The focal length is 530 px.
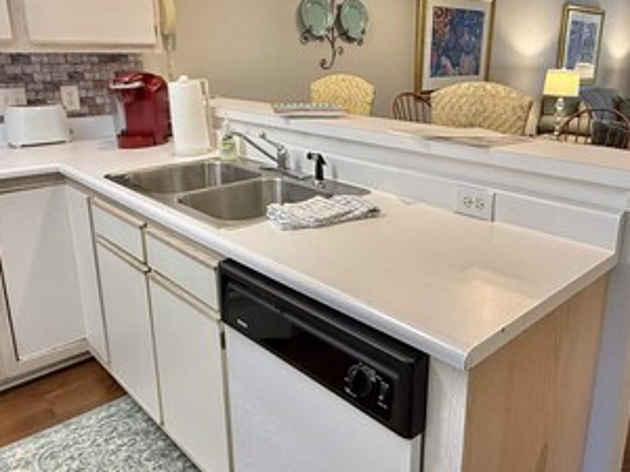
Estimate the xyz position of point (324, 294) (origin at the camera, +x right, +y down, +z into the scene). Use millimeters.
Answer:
(27, 107, 1028)

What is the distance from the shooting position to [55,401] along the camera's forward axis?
230 centimetres

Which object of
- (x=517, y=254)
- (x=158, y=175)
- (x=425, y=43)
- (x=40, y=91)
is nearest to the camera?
(x=517, y=254)

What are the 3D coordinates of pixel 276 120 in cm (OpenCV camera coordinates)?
(-13, -44, 197)

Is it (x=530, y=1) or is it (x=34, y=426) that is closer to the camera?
(x=34, y=426)

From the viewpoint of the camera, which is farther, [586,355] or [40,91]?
[40,91]

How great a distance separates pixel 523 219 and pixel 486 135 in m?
0.29

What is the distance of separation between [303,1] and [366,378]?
3.14m

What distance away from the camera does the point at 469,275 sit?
1.06 m

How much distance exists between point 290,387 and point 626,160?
931 mm

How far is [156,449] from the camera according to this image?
1.99 metres

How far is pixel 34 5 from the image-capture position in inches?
86.8

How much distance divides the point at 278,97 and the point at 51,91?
4.68ft

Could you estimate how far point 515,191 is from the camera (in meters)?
1.29

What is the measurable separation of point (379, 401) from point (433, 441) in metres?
0.11

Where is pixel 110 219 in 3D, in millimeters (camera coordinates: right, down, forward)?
(-691, -71, 1900)

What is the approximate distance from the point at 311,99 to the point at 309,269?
2.73 m

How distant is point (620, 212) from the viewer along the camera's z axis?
1.12 metres

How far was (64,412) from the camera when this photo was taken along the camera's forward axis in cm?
224

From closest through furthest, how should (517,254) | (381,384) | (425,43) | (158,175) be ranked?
(381,384), (517,254), (158,175), (425,43)

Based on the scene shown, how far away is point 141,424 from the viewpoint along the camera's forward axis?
6.97 ft

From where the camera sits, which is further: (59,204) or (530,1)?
(530,1)

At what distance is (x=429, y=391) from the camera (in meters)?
0.91
